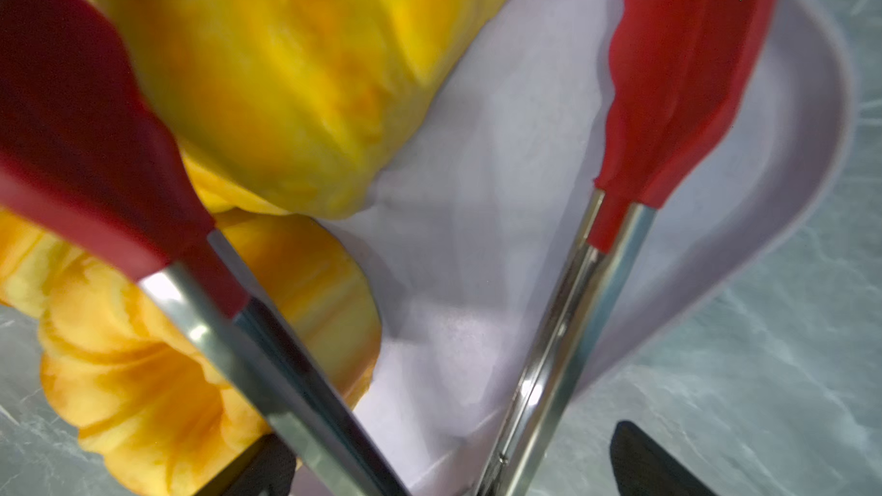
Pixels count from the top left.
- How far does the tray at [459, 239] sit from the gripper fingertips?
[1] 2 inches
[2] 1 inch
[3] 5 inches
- [1] 2 inches
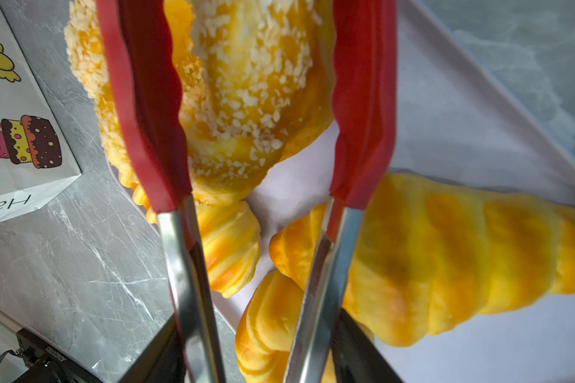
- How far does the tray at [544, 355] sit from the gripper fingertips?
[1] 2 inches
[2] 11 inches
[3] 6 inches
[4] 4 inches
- [3] 6 inches
